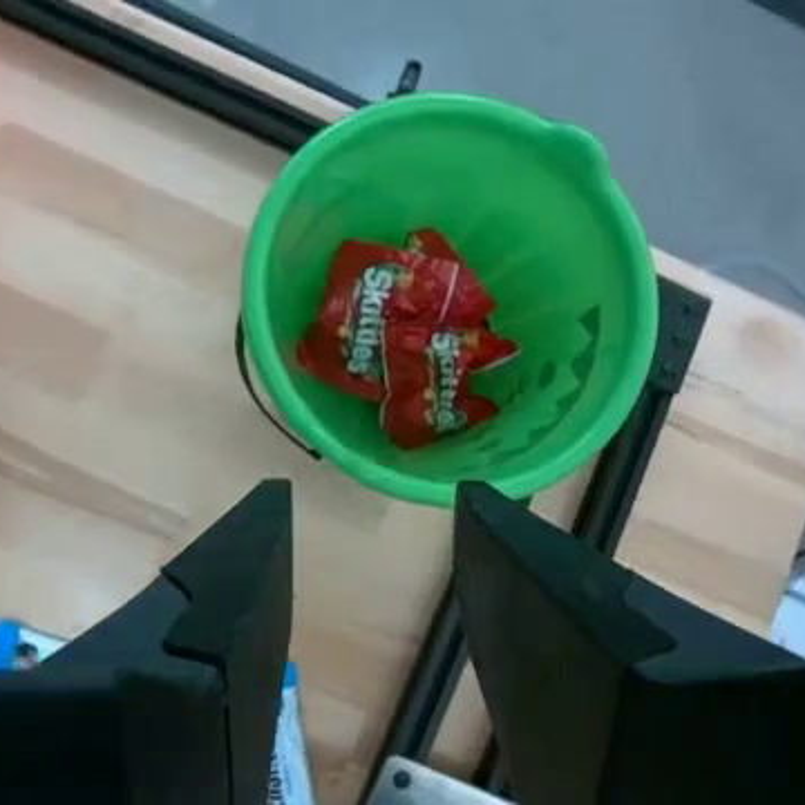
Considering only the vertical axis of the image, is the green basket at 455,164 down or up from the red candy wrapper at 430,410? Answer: Up.
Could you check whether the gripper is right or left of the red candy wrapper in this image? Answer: Left.
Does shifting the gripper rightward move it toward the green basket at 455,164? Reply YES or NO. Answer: YES.
